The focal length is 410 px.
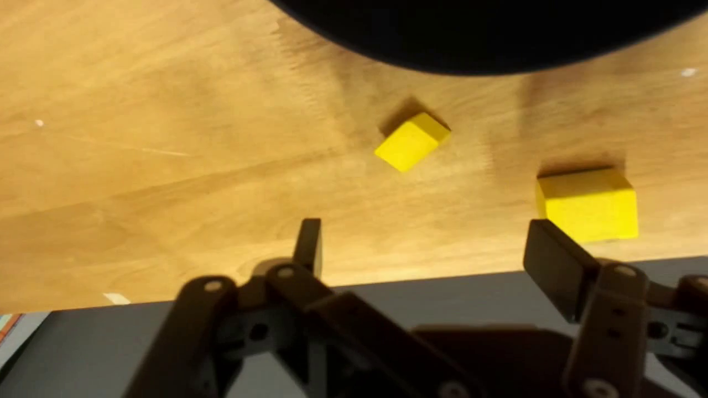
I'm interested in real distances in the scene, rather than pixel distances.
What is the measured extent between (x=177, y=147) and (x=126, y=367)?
0.795 metres

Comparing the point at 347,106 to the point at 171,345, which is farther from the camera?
the point at 347,106

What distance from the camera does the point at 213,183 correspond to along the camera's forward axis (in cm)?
27.7

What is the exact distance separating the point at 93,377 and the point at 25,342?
24.3cm

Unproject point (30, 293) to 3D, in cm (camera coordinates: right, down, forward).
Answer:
(-37.1, 10.5, 46.3)

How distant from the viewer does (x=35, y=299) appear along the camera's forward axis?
47.5 cm

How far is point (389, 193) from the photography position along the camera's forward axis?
0.855 ft

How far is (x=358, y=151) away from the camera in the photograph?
0.779 ft

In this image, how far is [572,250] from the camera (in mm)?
133

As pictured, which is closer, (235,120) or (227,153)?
(235,120)

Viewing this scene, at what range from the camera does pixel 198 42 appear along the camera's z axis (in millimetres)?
198

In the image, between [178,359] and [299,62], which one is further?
[299,62]

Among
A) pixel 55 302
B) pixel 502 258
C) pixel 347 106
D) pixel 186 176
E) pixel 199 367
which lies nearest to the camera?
pixel 199 367

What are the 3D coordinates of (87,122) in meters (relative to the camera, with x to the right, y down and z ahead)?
(-0.165, -0.048, 0.250)

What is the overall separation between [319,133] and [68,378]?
38.34 inches

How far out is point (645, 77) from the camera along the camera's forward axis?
0.598 ft

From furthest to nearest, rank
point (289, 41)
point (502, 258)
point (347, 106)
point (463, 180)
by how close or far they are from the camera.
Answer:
point (502, 258)
point (463, 180)
point (347, 106)
point (289, 41)

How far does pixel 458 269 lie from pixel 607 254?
10.1 cm

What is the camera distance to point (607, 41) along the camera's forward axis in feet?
0.333

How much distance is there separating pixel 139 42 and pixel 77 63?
44mm

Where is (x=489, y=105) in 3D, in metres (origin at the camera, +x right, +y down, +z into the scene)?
(0.067, -0.048, 0.203)

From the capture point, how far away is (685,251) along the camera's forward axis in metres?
0.264

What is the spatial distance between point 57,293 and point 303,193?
1.193ft
